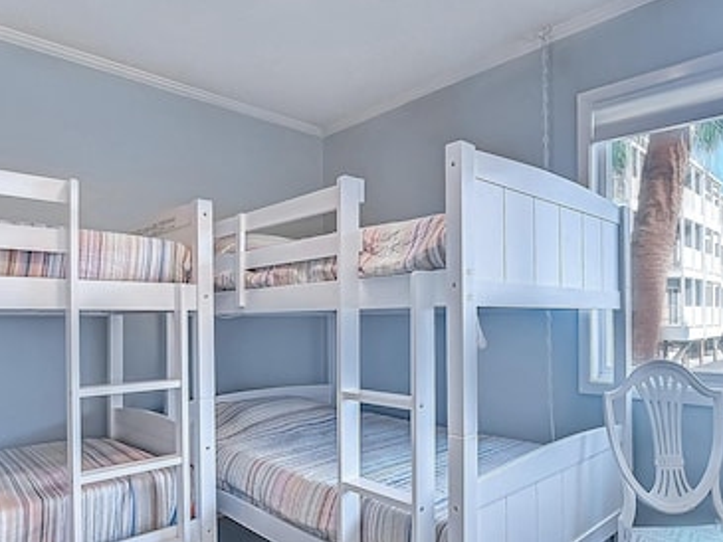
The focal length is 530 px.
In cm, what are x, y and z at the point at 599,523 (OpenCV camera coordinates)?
(92, 98, 188)

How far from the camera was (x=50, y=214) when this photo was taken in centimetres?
300

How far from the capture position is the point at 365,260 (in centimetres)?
174

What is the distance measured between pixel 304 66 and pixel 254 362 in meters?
1.76

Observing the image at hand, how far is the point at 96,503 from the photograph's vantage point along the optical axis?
1890 mm

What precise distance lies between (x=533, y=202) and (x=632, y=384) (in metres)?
0.82

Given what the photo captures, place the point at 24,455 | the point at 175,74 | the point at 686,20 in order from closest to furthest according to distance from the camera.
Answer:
the point at 686,20
the point at 24,455
the point at 175,74

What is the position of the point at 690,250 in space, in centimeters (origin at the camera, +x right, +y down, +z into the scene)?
(144, -9, 216)

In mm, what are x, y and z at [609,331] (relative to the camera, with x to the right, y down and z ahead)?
(1151, 280, 2309)

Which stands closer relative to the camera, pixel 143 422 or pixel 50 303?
pixel 50 303

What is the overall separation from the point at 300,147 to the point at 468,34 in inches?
63.1

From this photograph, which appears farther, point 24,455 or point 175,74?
point 175,74

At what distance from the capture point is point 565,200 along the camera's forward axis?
1.81 m

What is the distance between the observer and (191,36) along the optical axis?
284 cm

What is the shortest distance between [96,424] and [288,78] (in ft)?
7.02

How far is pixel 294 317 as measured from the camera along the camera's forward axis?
365 cm

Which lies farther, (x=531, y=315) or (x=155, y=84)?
(x=155, y=84)

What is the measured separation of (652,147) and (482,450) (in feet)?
5.14

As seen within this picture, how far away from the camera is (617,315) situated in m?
2.18

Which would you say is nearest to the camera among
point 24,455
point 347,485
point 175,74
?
point 347,485

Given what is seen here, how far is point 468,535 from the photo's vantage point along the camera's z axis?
131 cm

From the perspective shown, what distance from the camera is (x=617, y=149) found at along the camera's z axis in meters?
2.39

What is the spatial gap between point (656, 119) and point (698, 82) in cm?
21
